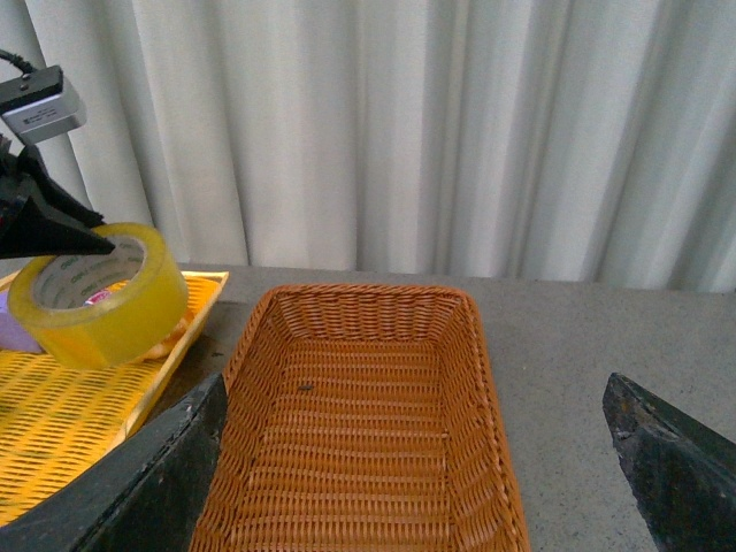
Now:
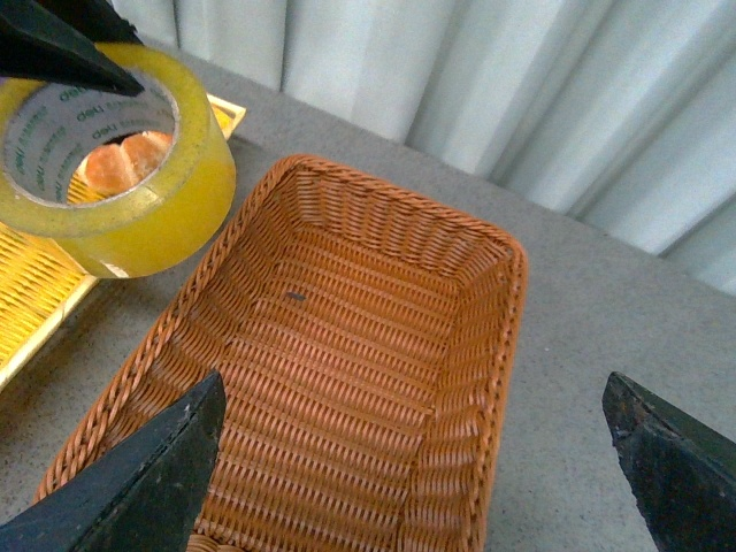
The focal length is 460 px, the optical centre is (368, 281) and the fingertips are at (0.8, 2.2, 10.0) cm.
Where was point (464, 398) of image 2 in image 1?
[467, 417]
